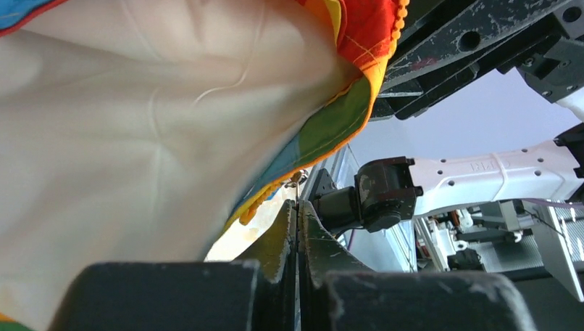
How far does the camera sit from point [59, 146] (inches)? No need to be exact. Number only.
7
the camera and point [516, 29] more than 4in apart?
yes
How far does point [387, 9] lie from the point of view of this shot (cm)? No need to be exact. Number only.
10
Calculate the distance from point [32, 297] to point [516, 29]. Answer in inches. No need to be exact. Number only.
10
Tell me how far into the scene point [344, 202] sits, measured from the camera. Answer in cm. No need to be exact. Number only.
45
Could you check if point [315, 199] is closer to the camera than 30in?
yes
